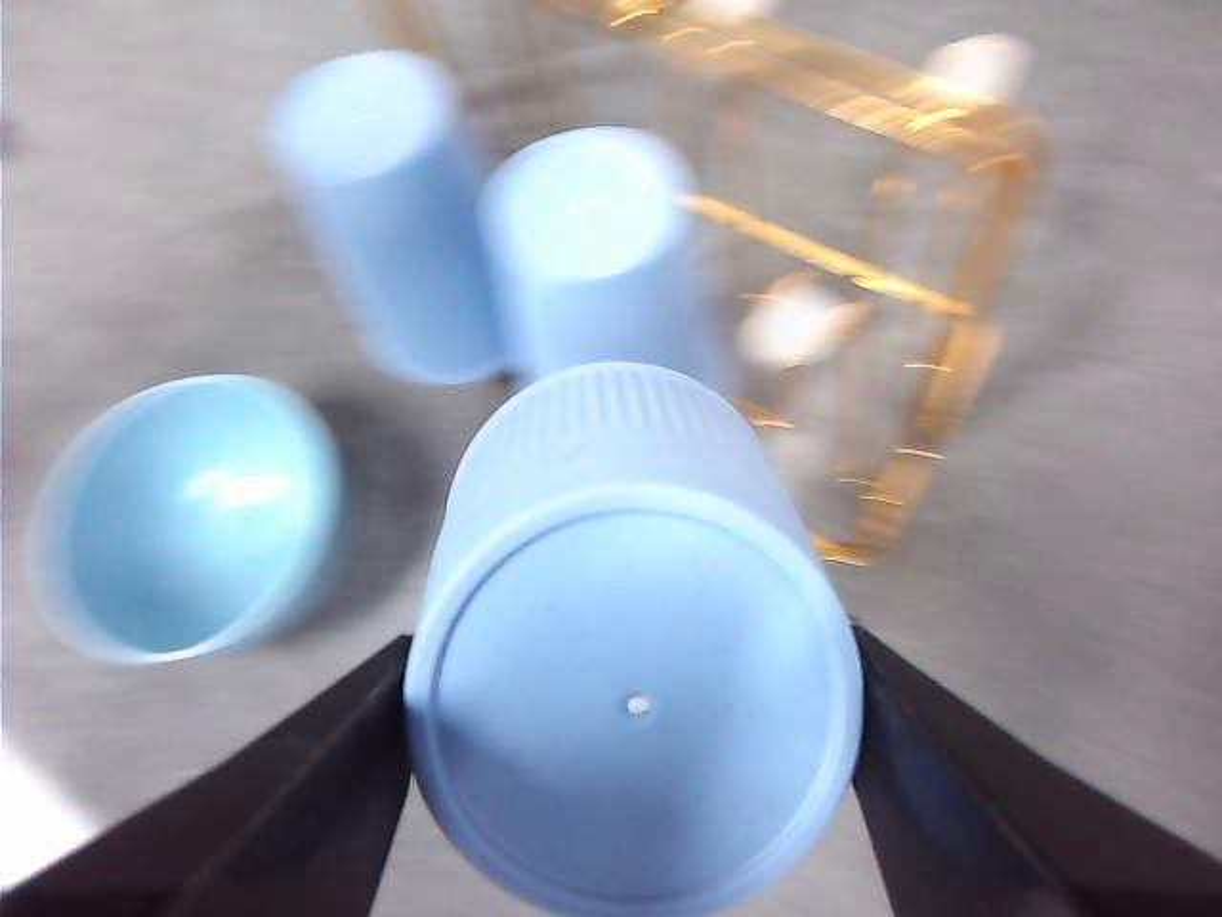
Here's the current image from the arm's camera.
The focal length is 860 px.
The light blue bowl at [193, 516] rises 58 mm from the table.
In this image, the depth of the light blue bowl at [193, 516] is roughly 397 mm.
